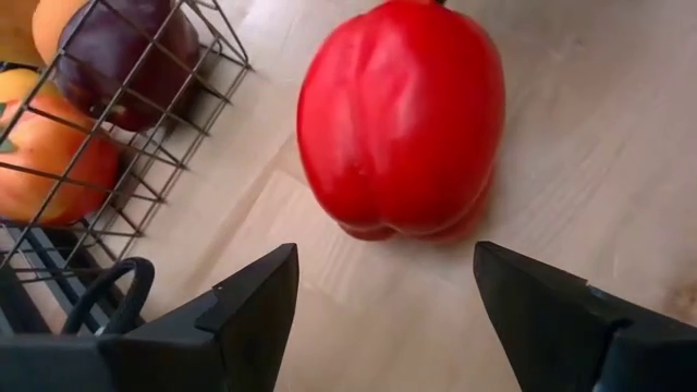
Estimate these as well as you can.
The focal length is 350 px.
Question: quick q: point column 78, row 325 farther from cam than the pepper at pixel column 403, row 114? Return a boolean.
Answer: True

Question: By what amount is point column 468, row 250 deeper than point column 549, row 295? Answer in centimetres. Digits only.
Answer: 8.6

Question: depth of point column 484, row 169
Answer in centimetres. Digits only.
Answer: 11.2

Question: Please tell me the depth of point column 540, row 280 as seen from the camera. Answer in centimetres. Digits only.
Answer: 7.5

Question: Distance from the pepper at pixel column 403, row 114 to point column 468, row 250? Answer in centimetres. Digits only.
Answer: 7.9

